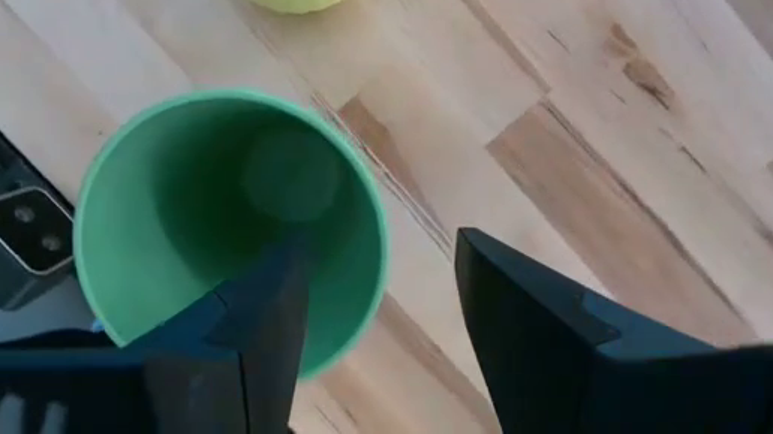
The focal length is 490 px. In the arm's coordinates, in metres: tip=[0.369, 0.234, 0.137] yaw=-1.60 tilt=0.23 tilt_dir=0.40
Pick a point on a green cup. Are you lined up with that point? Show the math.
Green cup: pixel (228, 219)
Going straight down, the gripper lands at: (390, 161)
Error right in the picture ≈ -0.077 m
Error up in the picture ≈ -0.025 m
Picture right, in the arm's axes = (cos(yaw), sin(yaw)) = (cos(-1.60), sin(-1.60)) = (-0.029, -1.000)
Picture up, in the arm's axes = (-sin(yaw), cos(yaw)) = (1.000, -0.029)
Move = error right × picture right + error up × picture up = -0.077 × (-0.029, -1.000) + (-0.025) × (1.000, -0.029) = (-0.023, 0.078) m
New position = tip + move = (0.369, 0.234) + (-0.023, 0.078) = (0.346, 0.312) m
Distance to move = √((-0.023)² + 0.078²) = 0.081 m
Lined up (within 0.02 m)? 0.081 ≥ 0.02, so no
